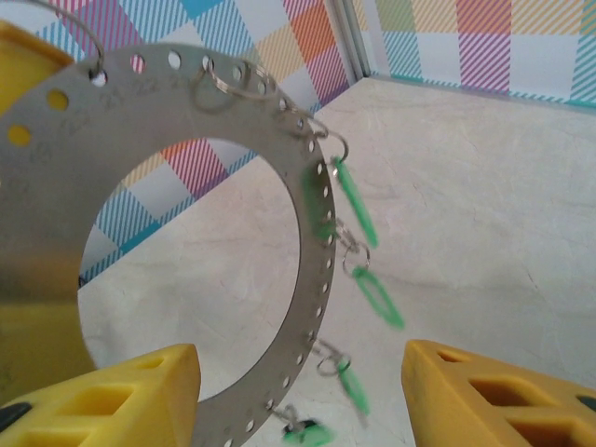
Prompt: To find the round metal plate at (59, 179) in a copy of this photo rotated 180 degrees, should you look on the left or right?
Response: Right

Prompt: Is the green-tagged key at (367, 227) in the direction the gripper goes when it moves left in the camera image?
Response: No

